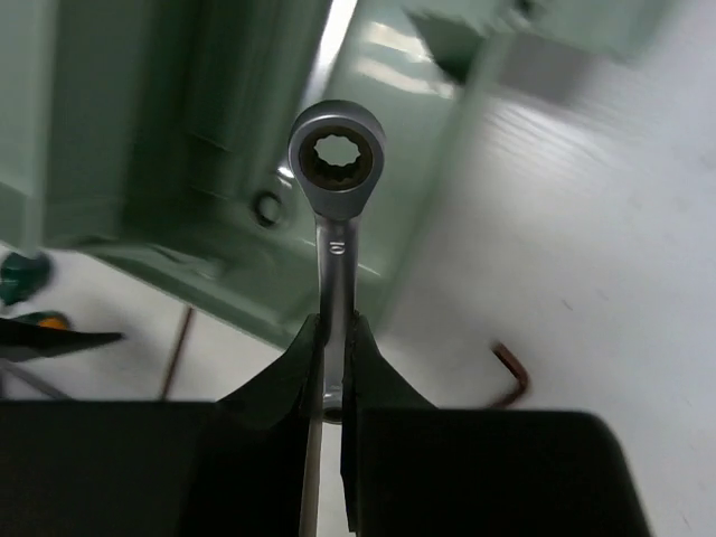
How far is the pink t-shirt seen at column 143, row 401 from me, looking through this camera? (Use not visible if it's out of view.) not visible
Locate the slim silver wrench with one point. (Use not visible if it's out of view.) column 336, row 167
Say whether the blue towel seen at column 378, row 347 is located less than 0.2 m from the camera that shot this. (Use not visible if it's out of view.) not visible
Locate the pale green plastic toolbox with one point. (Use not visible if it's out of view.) column 213, row 123
